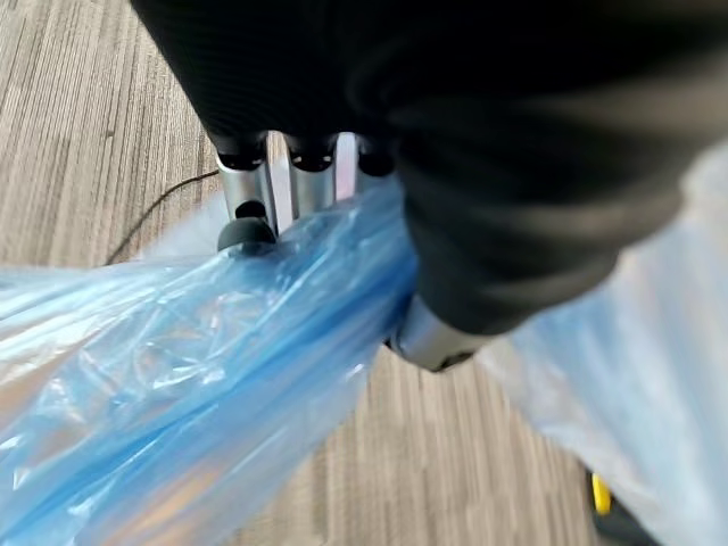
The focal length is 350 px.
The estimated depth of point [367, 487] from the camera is 0.679 meters.
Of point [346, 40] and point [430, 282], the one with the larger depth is point [430, 282].
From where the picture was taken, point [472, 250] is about 0.063 meters away.
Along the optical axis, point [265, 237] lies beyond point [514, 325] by 0.045 meters.
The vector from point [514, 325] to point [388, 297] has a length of 0.046 meters.
